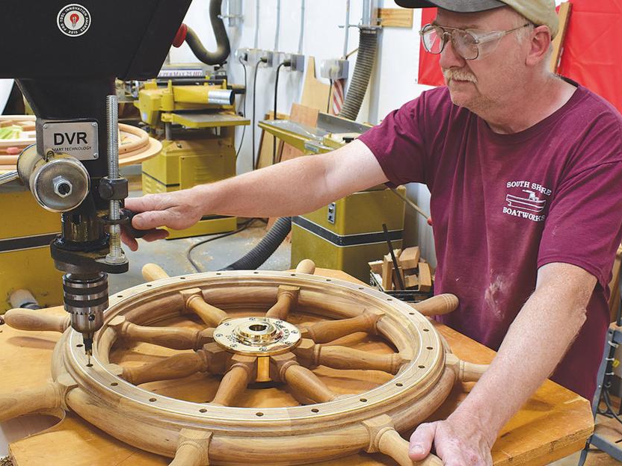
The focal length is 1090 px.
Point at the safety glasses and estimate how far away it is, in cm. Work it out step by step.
Position in the image: (459, 39)
Edges: (421, 39), (529, 25)
Span in the image = √((529 - 421)² + (39 - 25)²) = 109 px
Actual span ≈ 19.0 cm
Depth = focal length · actual span / span in the image = 1090 · 19.0 / 109 = 190.0 cm
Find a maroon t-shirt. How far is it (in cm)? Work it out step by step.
Position in the image: (517, 210)
Edges: (430, 90), (604, 342)
Span in the image = √((604 - 430)² + (342 - 90)²) = 306 px
Actual span ≈ 55.6 cm
Depth = focal length · actual span / span in the image = 1090 · 55.6 / 306 = 198.1 cm
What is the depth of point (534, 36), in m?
1.906
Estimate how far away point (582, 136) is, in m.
1.902
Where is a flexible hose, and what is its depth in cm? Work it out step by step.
Position in the image: (360, 74)
Edges: (348, 119), (371, 30)
Span in the image = √((371 - 348)² + (119 - 30)²) = 92 px
Actual span ≈ 36.3 cm
Depth = focal length · actual span / span in the image = 1090 · 36.3 / 92 = 430.1 cm
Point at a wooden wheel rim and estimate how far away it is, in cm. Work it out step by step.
Position in the image: (258, 420)
Edges: (52, 374), (451, 370)
Span in the image = √((451 - 52)² + (374 - 370)²) = 399 px
Actual span ≈ 57.4 cm
Depth = focal length · actual span / span in the image = 1090 · 57.4 / 399 = 156.8 cm
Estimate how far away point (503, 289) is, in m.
1.991
